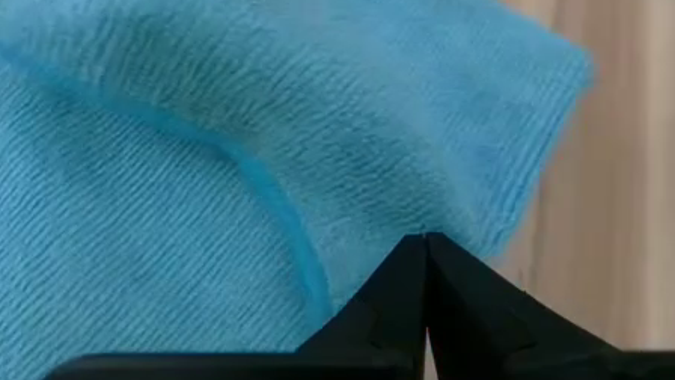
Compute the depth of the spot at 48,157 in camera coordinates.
Its depth is about 13 cm.
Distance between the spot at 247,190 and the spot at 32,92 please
About 7 cm, straight-line.
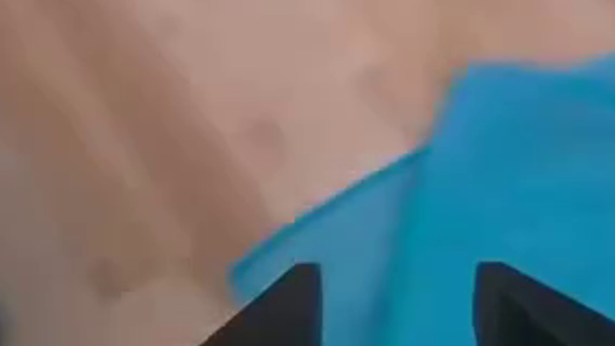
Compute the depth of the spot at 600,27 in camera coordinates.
Its depth is about 34 cm.
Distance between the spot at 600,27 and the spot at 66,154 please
About 27 cm, straight-line.
